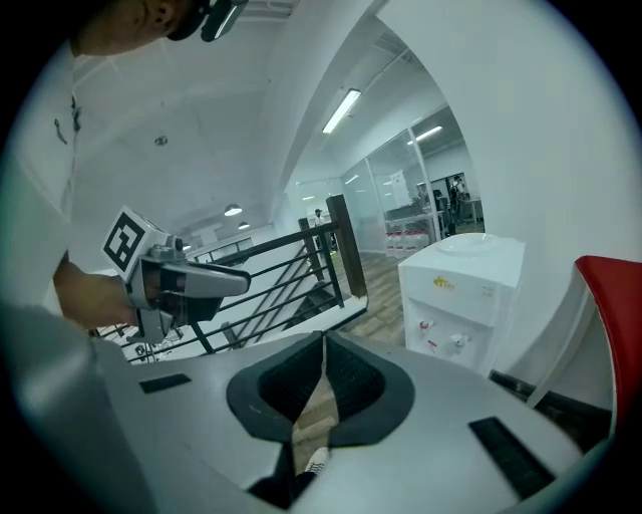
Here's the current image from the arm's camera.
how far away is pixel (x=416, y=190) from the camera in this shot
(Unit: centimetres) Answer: 244.3
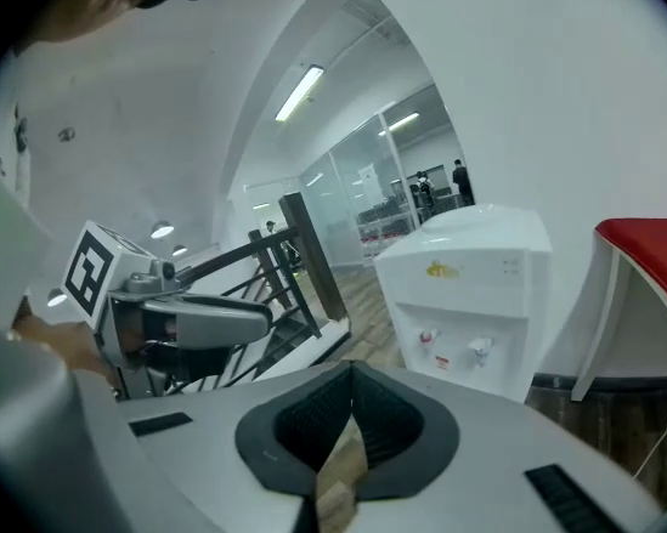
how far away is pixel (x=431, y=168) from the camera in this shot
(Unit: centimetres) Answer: 428.7
